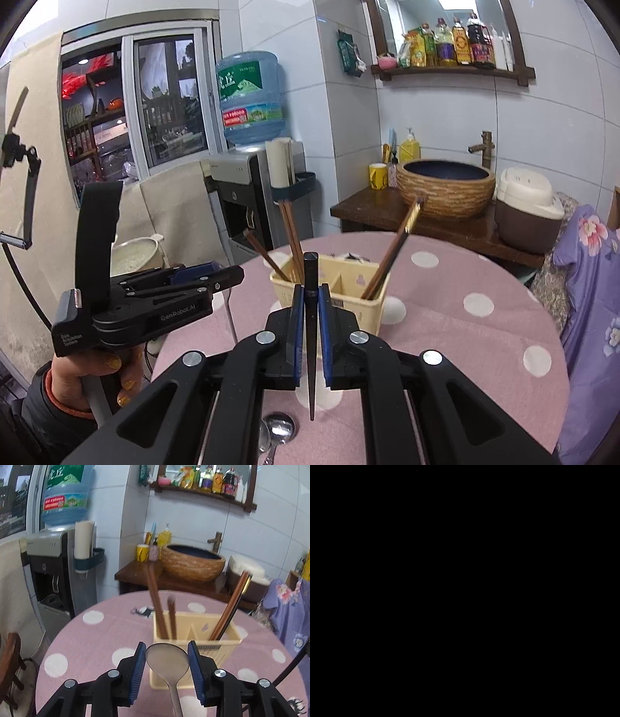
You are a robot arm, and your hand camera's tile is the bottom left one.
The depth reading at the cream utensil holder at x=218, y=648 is 0.20 meters.
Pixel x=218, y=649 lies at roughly 0.20 meters from the camera.
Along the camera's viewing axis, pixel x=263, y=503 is 0.76 meters out.
